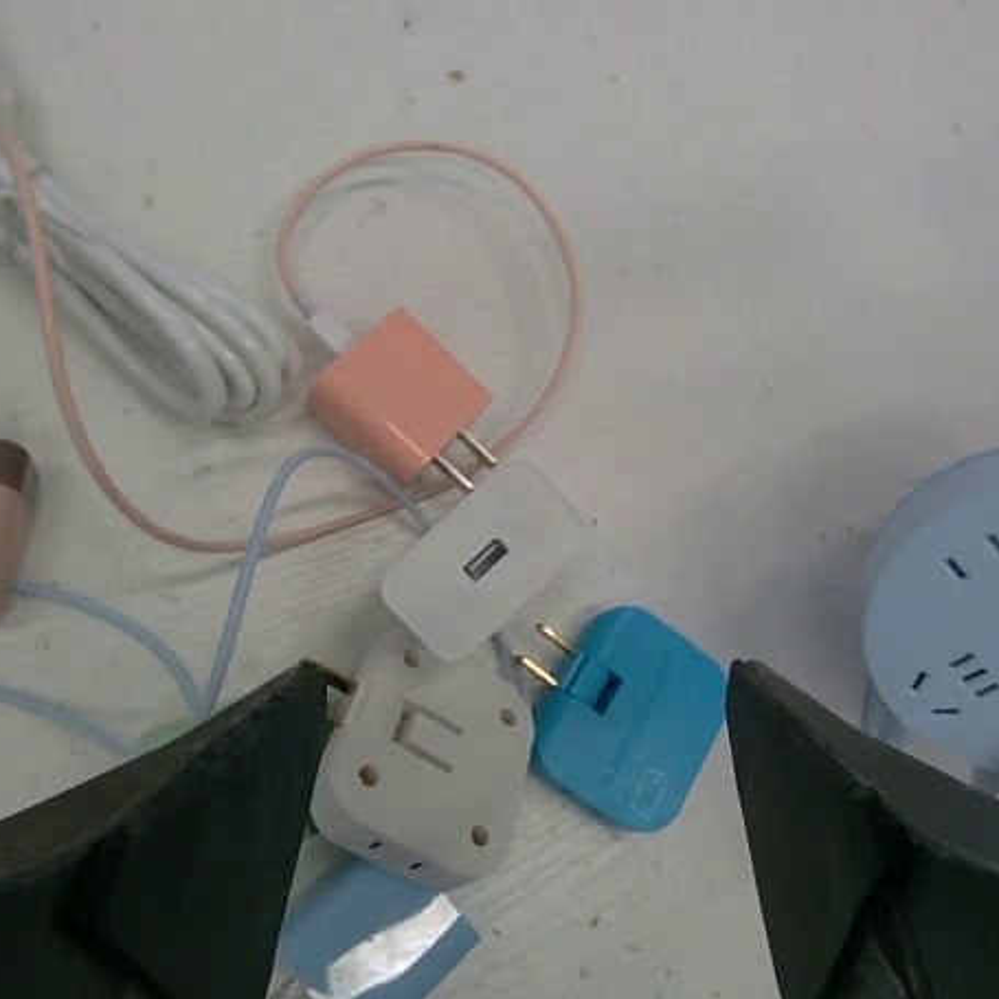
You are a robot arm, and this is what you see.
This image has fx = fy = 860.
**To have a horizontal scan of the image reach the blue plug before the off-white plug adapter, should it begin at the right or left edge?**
right

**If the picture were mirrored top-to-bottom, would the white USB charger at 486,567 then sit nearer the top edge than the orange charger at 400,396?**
yes

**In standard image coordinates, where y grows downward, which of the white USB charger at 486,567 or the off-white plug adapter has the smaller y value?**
the white USB charger

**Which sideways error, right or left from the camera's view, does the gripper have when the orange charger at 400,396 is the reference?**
right

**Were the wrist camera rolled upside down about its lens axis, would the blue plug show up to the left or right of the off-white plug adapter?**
left

